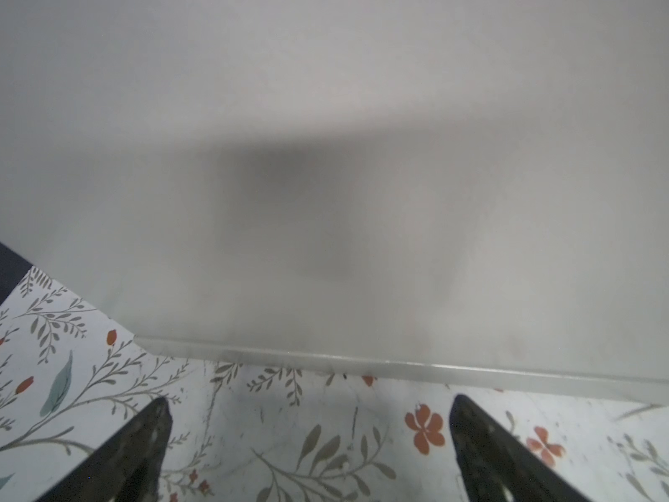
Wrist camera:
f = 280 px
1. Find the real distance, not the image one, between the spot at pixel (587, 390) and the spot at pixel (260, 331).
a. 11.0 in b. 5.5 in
b. 5.5 in
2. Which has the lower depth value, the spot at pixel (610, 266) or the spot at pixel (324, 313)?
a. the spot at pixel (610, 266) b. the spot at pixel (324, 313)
a. the spot at pixel (610, 266)
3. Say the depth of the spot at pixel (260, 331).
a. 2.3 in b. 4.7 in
b. 4.7 in
